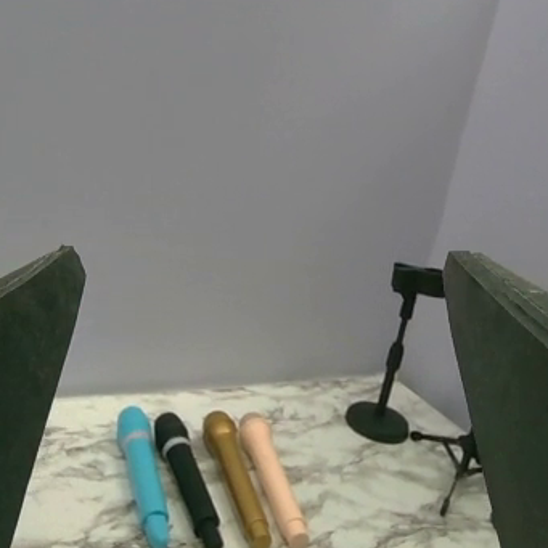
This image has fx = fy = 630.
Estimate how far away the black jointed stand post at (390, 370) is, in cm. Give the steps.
Physical size ≈ 29.2 cm
Edge pixels: (373, 439), (418, 266)
Apparent size = √((418 − 373)² + (439 − 266)²) = 179 px
Distance = focal length × physical size ÷ apparent size = 630 × 29.2 ÷ 179 = 102.8 cm
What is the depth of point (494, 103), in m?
1.186
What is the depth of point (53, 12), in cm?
79.8
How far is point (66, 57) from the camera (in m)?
0.820
